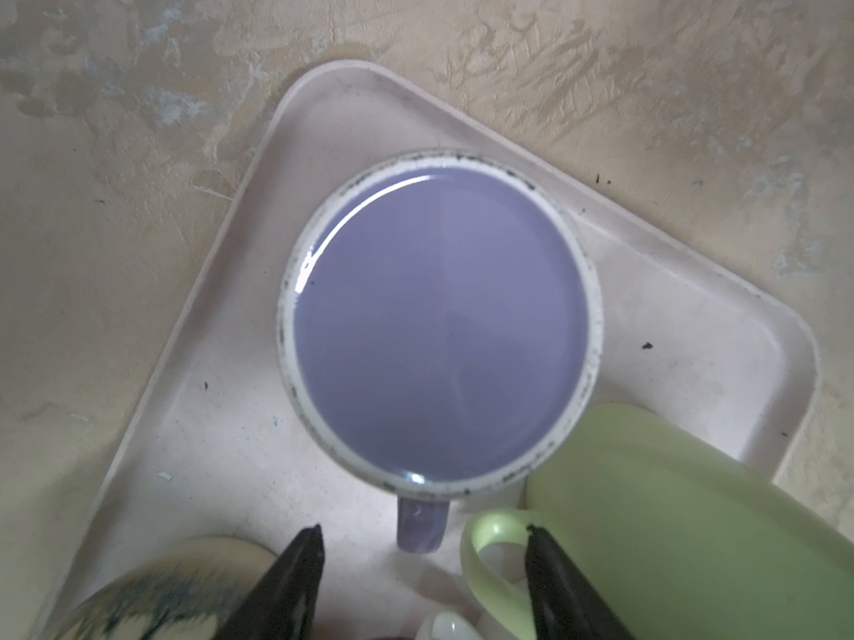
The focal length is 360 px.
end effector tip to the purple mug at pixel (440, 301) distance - 54 mm
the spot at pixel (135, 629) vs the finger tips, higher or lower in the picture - lower
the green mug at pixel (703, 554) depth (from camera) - 93 mm
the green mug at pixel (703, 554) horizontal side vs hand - right
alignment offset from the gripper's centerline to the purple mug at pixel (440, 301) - right 4 mm, up 53 mm
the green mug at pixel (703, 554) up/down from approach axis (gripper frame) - down 7 mm
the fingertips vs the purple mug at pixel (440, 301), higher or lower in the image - lower
